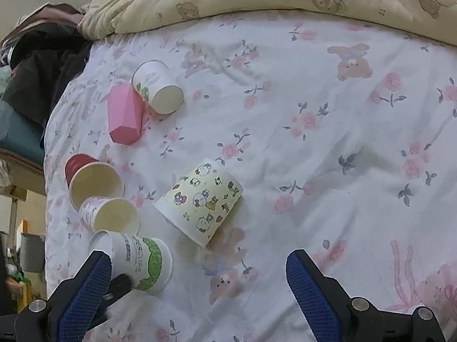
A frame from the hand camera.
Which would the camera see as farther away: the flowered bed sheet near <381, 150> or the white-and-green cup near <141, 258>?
white-and-green cup
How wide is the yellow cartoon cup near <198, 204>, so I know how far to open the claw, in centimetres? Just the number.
6.9
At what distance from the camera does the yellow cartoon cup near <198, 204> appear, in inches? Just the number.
8.9
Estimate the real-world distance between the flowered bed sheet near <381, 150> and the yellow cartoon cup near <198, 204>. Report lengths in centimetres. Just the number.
17.7
